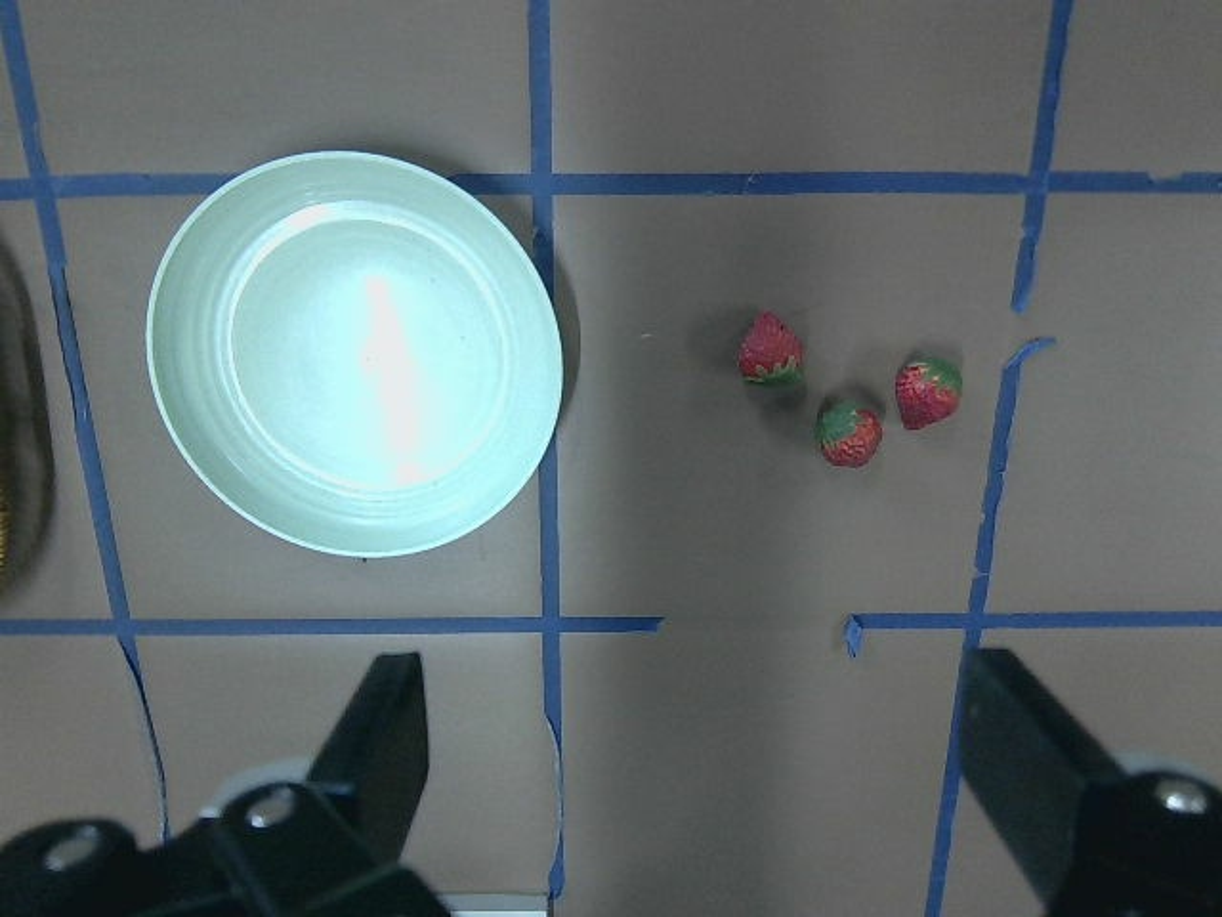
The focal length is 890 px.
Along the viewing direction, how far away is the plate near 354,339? It's about 44.3 cm away.
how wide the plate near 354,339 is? I'd estimate 19.7 cm.
